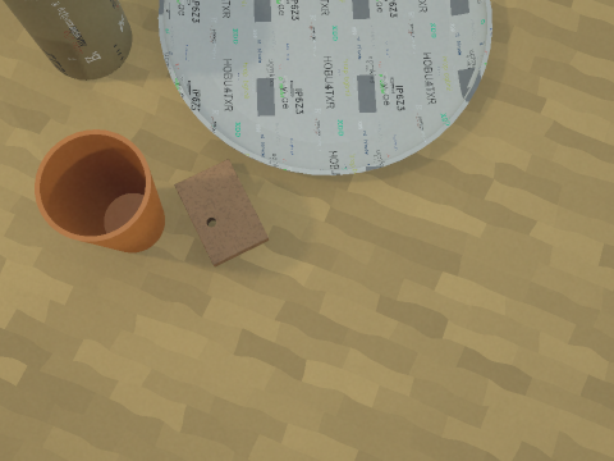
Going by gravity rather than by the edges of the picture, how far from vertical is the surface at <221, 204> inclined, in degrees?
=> 90
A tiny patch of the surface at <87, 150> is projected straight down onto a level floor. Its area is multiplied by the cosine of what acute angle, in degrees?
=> 84
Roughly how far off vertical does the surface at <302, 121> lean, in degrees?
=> 90
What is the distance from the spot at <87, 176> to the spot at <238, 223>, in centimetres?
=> 11
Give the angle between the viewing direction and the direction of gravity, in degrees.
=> 11
